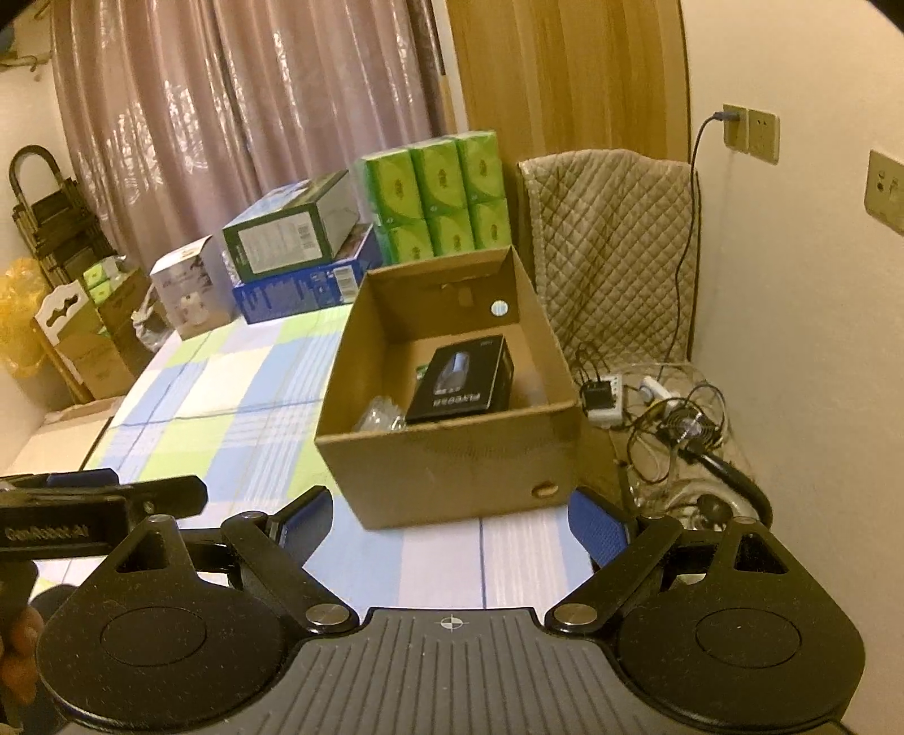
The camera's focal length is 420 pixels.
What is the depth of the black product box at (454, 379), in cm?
42.0
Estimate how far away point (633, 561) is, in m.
0.071
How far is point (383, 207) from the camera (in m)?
0.681
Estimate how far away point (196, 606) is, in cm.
5.1
